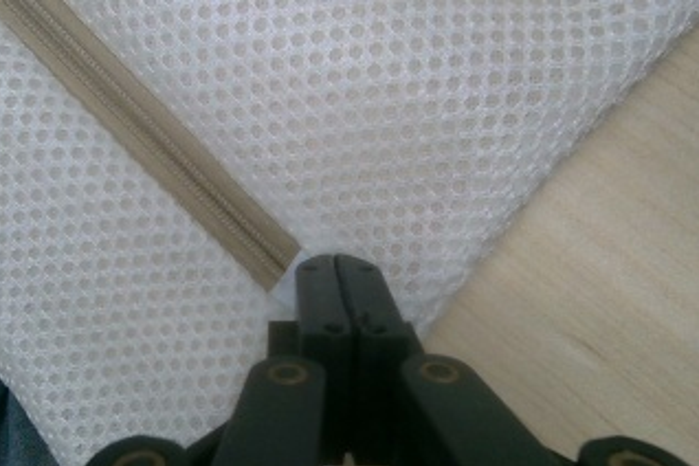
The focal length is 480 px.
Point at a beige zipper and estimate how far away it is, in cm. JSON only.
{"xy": [143, 124], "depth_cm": 11.9}
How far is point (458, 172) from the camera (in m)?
0.11
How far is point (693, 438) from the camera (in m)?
0.10
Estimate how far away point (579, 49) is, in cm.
10.0
